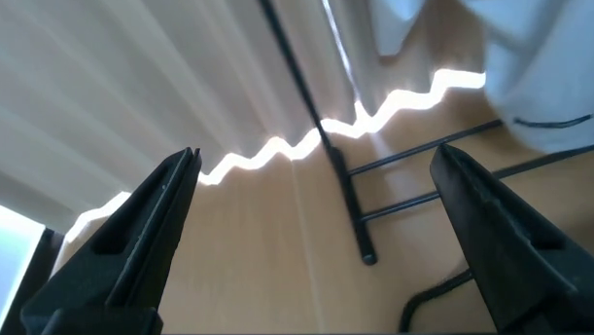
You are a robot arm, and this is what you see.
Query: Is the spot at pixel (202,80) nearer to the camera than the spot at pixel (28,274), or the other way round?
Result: The spot at pixel (202,80).
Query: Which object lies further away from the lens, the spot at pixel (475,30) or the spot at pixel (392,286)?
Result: The spot at pixel (475,30).
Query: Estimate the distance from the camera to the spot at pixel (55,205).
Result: Approx. 124.7 cm.
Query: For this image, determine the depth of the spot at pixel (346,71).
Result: Approx. 93.2 cm.
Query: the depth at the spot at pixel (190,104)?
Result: Approx. 98.3 cm.
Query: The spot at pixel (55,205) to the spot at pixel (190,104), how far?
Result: Approx. 77.4 cm.
